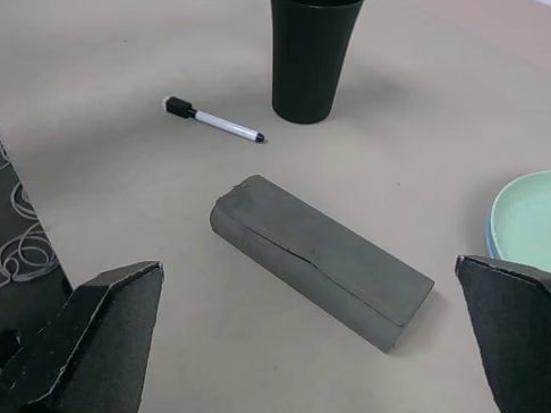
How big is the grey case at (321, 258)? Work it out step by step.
Actual span ≈ 14.3 cm
Edge pixels: (227, 195), (410, 317)
Apparent span = sqrt((410 - 227)^2 + (317 - 195)^2) = 220 px
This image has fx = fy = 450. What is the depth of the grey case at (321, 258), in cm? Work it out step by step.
Distance = focal length * actual span / apparent span = 450 * 14.3 / 220 = 29.2 cm
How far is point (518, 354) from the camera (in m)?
0.080
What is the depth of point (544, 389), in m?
0.072
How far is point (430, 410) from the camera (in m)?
0.228
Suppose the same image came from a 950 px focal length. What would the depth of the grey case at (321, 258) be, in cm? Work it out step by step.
Distance = focal length * actual span / apparent span = 950 * 14.3 / 220 = 61.8 cm
